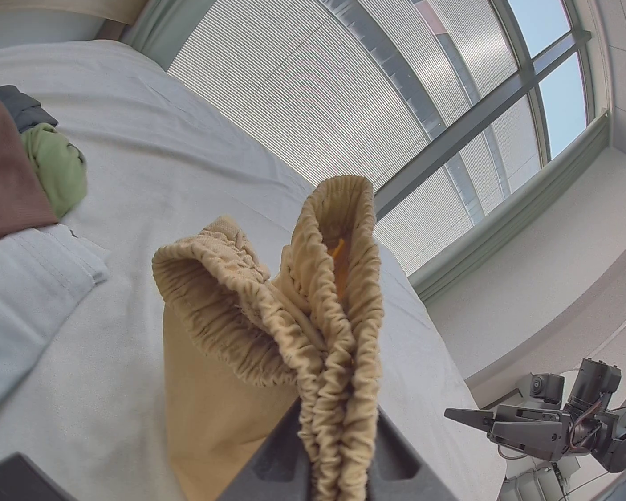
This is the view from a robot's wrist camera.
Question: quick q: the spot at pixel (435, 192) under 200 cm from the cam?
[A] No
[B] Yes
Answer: B

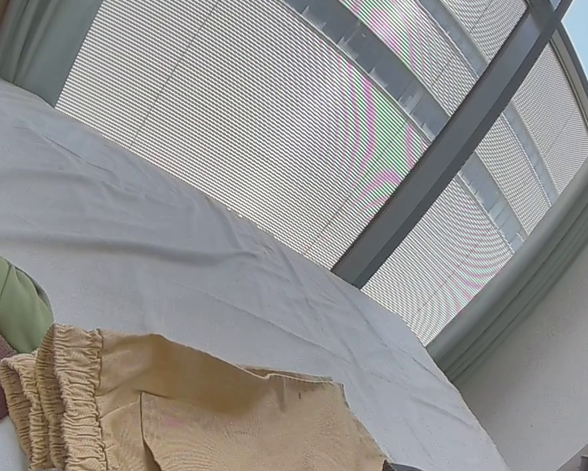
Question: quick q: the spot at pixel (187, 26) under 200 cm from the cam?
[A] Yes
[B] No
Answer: A

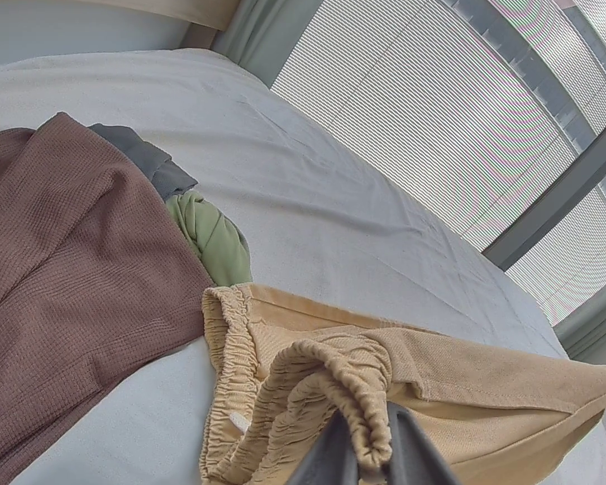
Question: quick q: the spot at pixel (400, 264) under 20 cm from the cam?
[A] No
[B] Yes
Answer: A

